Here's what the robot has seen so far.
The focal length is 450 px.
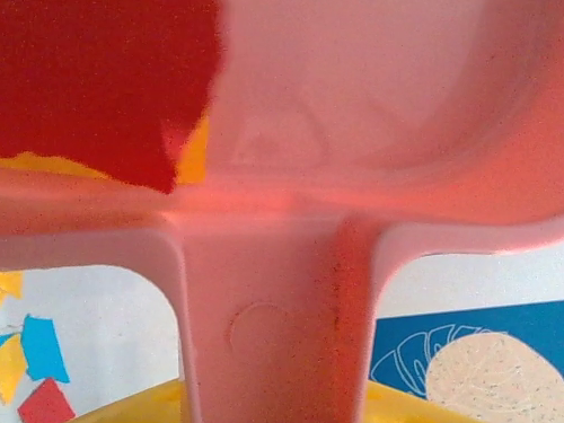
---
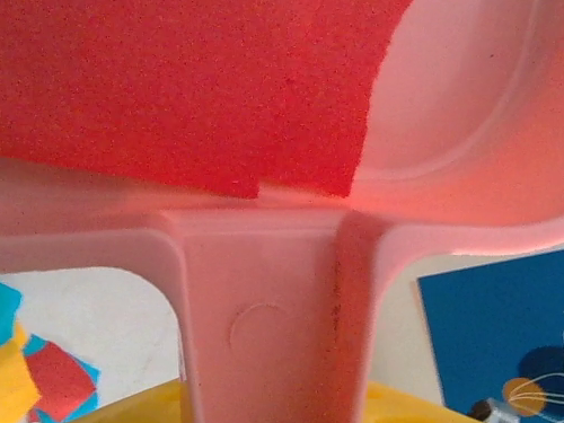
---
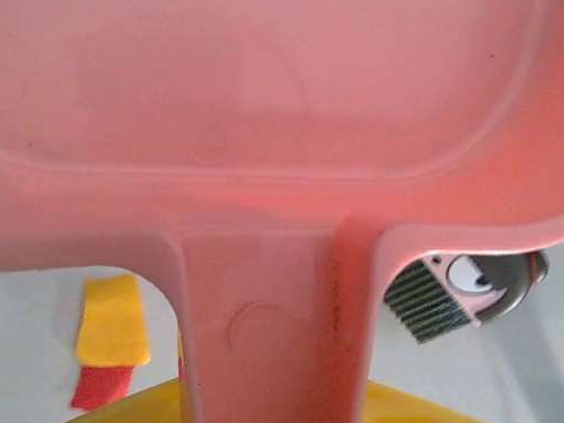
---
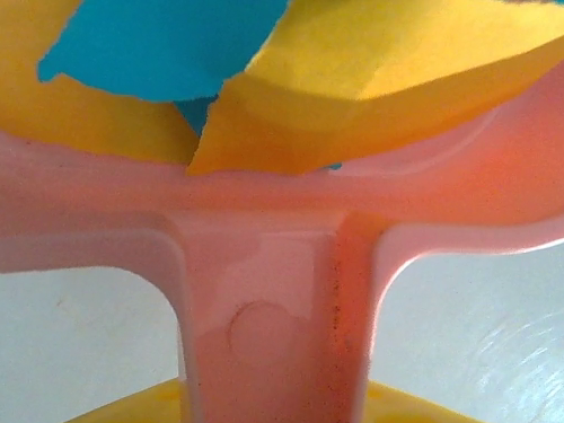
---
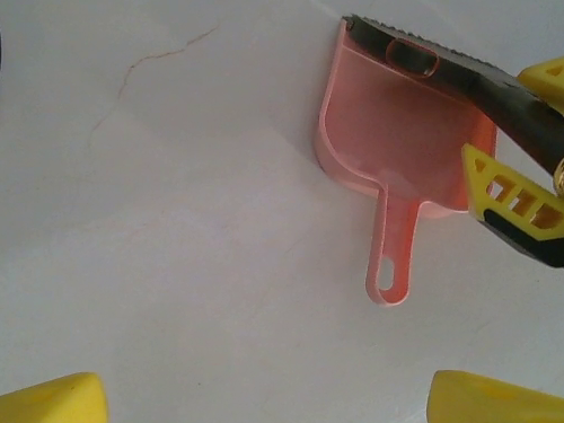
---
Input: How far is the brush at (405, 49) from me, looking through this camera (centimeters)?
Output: 28.9
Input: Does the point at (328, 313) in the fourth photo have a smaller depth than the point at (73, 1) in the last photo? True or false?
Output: true
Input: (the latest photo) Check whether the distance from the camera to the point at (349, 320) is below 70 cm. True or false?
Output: true
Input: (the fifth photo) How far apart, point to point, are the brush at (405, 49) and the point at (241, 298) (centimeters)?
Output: 19.1
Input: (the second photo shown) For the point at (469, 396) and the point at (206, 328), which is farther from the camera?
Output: point at (469, 396)
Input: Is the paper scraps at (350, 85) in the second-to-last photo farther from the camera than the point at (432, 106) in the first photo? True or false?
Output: false
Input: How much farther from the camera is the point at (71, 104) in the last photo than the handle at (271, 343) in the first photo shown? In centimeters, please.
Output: 22.6
